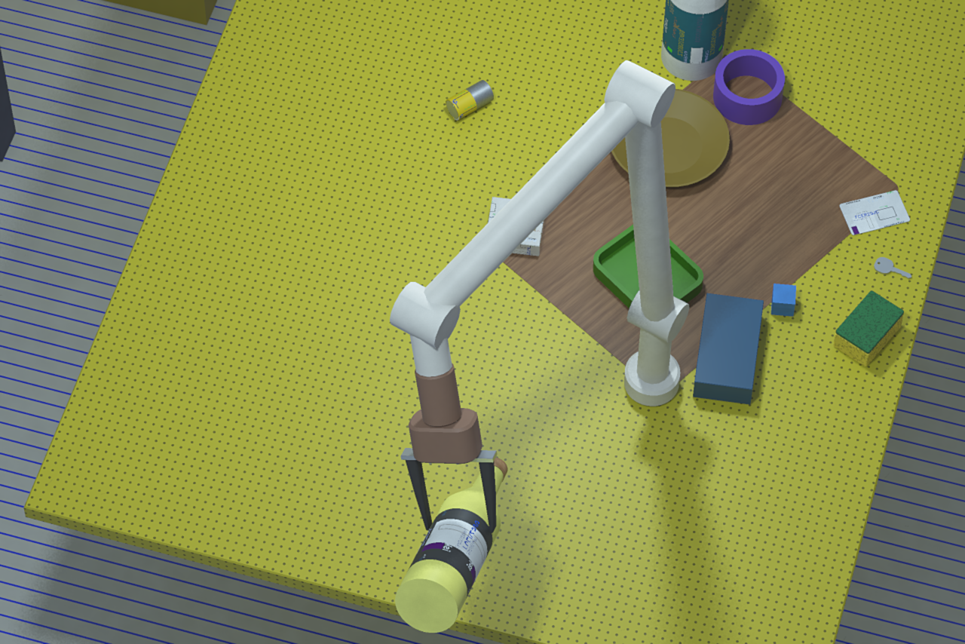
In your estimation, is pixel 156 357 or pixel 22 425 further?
pixel 22 425

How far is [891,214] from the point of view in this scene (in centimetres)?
473.3

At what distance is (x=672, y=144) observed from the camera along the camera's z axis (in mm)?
4790

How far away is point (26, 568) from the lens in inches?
204.37

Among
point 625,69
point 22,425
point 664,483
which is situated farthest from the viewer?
point 22,425

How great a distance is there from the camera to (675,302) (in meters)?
4.411

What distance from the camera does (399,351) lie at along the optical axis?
15.121 ft

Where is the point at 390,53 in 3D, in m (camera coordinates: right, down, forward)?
(-0.131, -0.385, 4.879)

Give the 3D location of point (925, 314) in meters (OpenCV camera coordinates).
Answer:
(0.709, -0.013, 5.450)

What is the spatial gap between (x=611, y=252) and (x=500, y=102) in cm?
30.1

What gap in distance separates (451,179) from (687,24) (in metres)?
0.392

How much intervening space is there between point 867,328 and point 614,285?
0.347 m

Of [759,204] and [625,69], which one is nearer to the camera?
[625,69]

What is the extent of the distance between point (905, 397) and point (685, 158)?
2.568 feet

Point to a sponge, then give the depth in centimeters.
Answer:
[868,328], 458.7 centimeters

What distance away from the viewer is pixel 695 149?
4.786m

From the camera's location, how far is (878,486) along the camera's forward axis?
528.0 centimetres

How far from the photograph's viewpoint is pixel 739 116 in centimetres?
480.1
